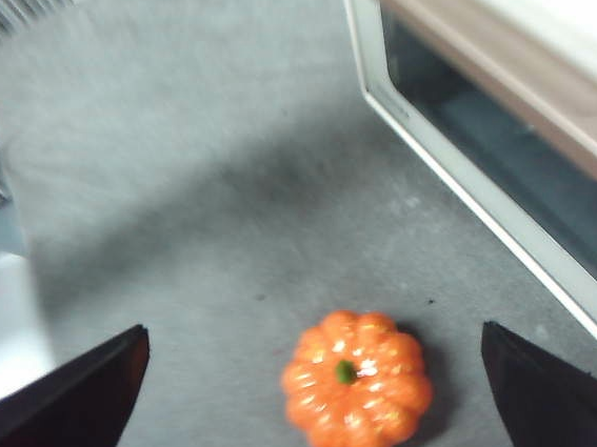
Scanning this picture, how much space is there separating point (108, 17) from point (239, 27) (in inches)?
6.93

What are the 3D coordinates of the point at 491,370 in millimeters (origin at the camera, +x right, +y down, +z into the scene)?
(47, 36, 114)

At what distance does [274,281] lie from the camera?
35.5 cm

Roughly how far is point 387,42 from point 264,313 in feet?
0.66

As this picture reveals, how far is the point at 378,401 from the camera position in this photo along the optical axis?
0.25m

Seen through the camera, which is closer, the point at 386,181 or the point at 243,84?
the point at 386,181

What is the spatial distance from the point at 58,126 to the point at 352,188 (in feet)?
1.04

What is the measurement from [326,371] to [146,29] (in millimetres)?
446

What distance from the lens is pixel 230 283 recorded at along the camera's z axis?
0.36 m

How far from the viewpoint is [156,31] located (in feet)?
1.75

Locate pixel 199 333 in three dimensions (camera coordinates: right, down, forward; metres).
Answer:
(-0.072, 0.081, 0.349)

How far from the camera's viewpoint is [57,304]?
39.1cm

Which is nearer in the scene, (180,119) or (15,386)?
(15,386)

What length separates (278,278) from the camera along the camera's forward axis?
355mm

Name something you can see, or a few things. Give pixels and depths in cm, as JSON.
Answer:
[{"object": "pumpkin", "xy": [356, 398], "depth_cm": 25.3}, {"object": "steamer", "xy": [475, 195], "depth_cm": 30.8}]

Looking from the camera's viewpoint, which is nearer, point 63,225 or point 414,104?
point 414,104

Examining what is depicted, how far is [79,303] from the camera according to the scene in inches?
15.21

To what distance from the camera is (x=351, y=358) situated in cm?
26.4
